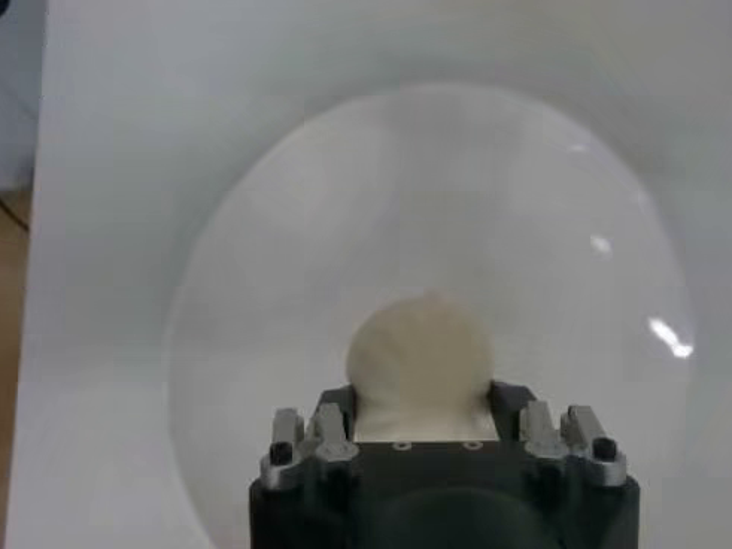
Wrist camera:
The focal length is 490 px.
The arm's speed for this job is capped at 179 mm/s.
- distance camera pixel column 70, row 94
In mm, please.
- From the lens, pixel column 70, row 94 is about 257 millimeters away.
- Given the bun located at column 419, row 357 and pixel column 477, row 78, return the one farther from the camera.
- Checking the bun located at column 419, row 357 against pixel column 477, row 78, the farther from the camera turns out to be pixel column 477, row 78.
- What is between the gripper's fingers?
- a pale, rounded bun-like object
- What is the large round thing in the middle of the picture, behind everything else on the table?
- It looks like a shiny white plate or shallow dish.
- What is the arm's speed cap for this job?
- 179 mm/s
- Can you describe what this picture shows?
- A black and grey gripper has its fingers around a pale, rounded, bun-like object over a shiny white round dish on a white surface.
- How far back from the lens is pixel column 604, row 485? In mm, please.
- In this image, the depth of pixel column 604, row 485 is roughly 142 millimeters.
